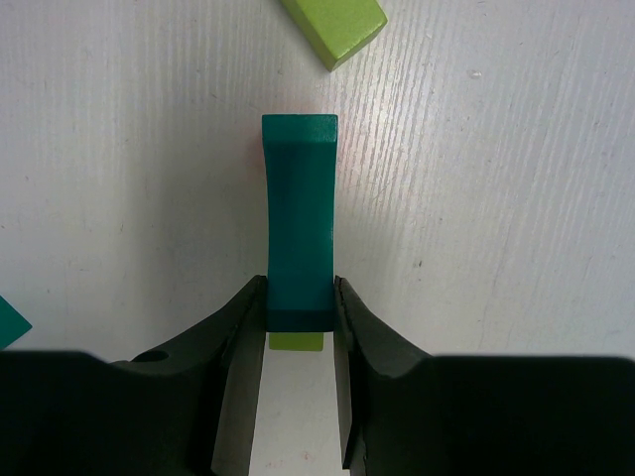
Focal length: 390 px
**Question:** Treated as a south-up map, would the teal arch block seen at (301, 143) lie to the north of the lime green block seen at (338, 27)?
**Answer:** yes

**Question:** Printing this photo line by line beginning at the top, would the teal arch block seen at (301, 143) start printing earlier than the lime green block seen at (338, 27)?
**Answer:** no

